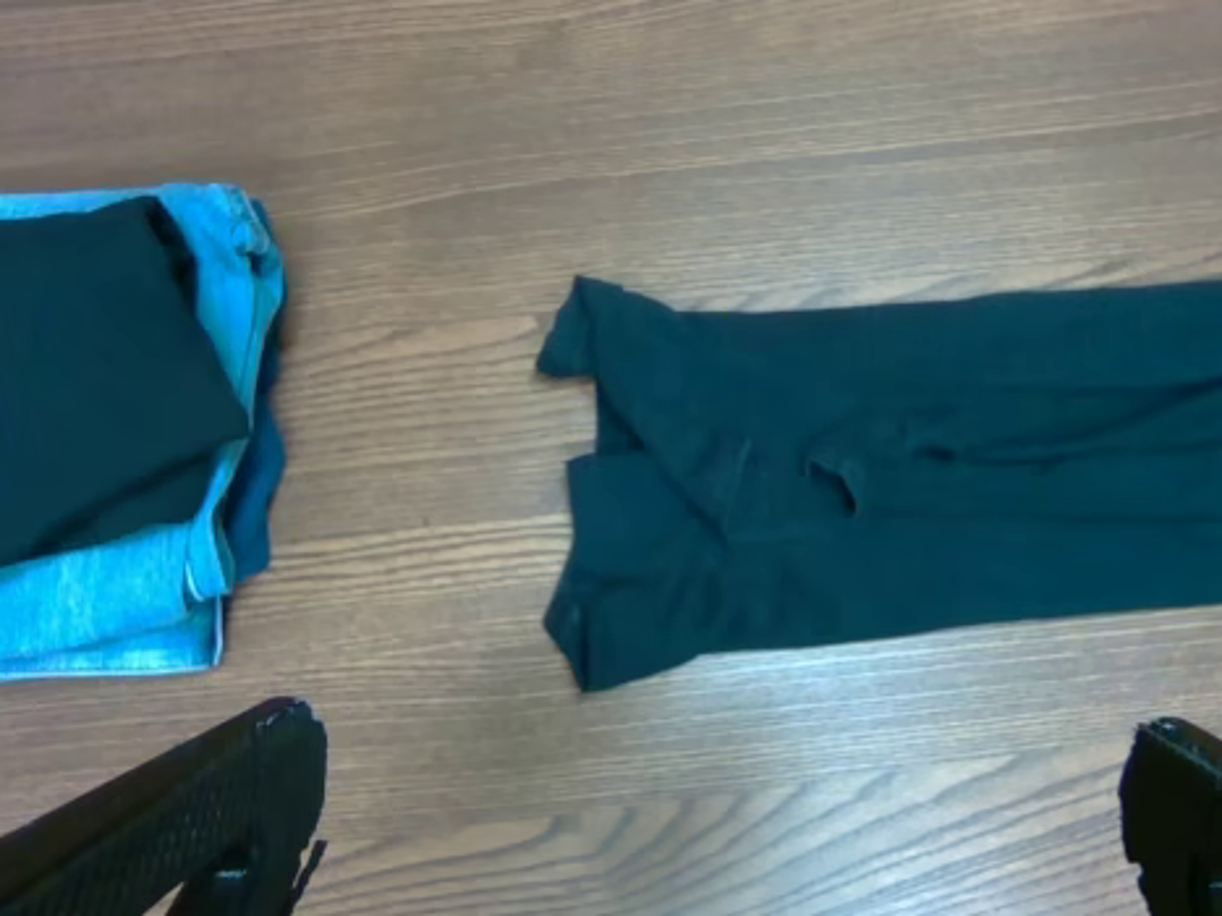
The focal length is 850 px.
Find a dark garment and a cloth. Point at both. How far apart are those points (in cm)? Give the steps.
Dark garment: pixel (66, 409), depth ~ 38.1 cm
Cloth: pixel (103, 611), depth ~ 40.6 cm
Difference in the image plane ~ 9.6 cm
Depth difference = 40.6 - 38.1 = 2.5 cm
Straight-line distance = sqrt(difference in the image plane**2 + depth difference**2) = sqrt(9.6**2 + 2.5**2) = 9.9 cm
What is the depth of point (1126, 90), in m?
0.567
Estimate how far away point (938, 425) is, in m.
0.493
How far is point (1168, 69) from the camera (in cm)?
57.2
